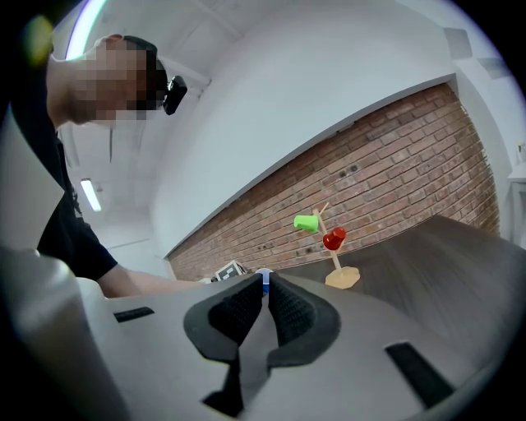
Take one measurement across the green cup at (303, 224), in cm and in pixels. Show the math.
Actual size ≈ 9.4 cm
Opposite edges: (293, 224), (317, 224)
Size in the image = 317 - 293 = 24 px
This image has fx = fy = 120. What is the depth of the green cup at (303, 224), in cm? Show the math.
Distance from the camera = focal length * actual size / size in the image = 120 * 9.4 / 24 = 47.0 cm
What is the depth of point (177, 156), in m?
1.457
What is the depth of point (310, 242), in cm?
79.6
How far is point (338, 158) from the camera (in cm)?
63.7
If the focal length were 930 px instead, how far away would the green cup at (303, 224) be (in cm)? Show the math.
Distance from the camera = focal length * actual size / size in the image = 930 * 9.4 / 24 = 364.2 cm
